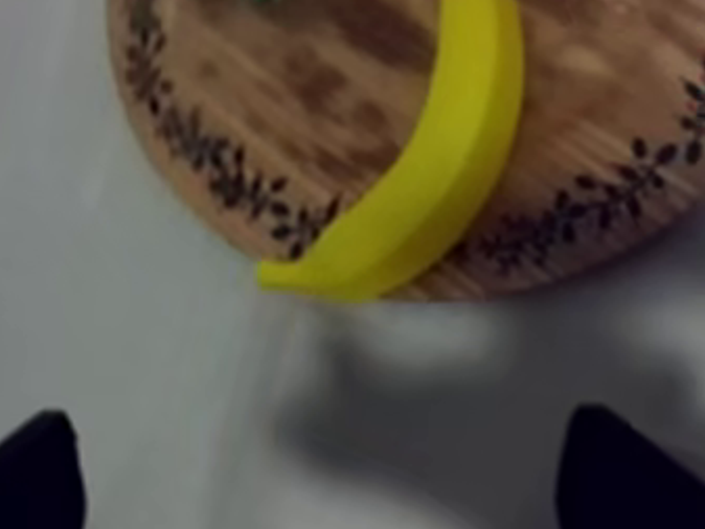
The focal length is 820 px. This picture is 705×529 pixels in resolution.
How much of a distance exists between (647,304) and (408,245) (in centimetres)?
8.6

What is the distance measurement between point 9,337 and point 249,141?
0.16m

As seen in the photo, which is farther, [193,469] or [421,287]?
[193,469]

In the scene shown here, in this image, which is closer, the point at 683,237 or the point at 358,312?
the point at 683,237

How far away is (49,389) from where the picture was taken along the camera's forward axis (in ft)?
1.18

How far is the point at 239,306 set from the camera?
12.80 inches

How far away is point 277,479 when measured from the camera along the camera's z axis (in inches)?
12.37

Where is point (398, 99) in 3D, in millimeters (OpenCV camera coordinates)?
(18, -63, 307)

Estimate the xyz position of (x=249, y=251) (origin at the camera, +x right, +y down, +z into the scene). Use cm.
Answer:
(-3.9, -0.5, 31.3)

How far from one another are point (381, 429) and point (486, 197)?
9.4 cm

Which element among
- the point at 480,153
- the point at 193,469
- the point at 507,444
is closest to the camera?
the point at 480,153

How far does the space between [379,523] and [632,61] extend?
7.65 inches

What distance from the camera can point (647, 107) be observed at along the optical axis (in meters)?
0.27

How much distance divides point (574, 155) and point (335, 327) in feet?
0.36

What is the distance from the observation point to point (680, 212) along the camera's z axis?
0.26m

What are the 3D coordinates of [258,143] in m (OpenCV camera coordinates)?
(-0.037, -0.048, 0.321)

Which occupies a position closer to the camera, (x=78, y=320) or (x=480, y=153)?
(x=480, y=153)

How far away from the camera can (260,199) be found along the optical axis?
31.5 centimetres

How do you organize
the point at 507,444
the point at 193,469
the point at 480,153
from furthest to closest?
the point at 193,469, the point at 507,444, the point at 480,153

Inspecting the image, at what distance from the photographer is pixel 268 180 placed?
31.6 cm

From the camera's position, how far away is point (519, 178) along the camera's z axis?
28.1cm

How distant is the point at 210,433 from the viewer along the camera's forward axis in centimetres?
32.6

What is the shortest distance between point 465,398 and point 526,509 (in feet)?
0.15
